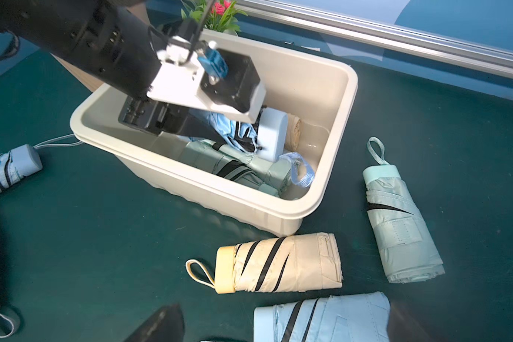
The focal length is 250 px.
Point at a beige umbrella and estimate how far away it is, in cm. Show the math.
Pixel: (284, 263)
Edge pixels: (189, 273), (340, 259)
Apparent size = sqrt((340 - 189)**2 + (273 - 259)**2) = 152 px
Real size ~ 20.4 cm
Distance from the camera = focal length * real size / apparent size = 250 * 20.4 / 152 = 33.6 cm
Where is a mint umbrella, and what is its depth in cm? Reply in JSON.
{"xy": [235, 166], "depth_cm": 36.0}
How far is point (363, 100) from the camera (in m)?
0.518
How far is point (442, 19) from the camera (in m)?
0.439
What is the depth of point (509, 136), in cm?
46.7
